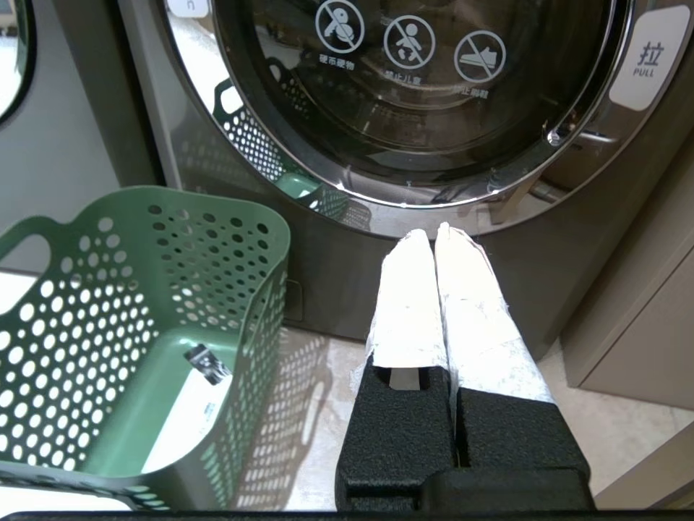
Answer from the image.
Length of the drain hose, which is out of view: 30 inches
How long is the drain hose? 30 inches
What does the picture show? A gripper with white-wrapped fingertips points toward the round door of a front-loading machine, with a green perforated basket on the floor to the left.
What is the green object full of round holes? A plastic laundry basket
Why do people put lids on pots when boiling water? A lid traps heat so the water boils faster.
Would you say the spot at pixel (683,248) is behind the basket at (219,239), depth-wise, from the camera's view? nope
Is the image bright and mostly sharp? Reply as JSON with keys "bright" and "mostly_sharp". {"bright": true, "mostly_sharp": true}
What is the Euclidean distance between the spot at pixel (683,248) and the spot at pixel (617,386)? 13.7in
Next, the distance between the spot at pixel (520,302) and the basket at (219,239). 19.0in
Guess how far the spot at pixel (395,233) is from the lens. 25.4in
